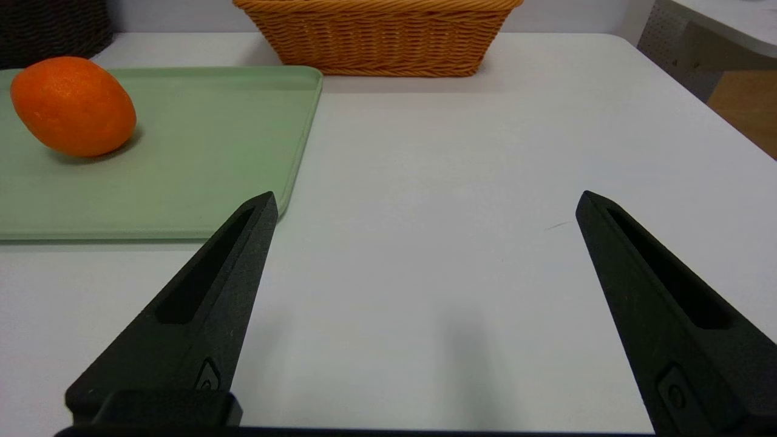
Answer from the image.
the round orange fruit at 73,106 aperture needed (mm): 72
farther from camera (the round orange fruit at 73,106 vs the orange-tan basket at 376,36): orange-tan basket
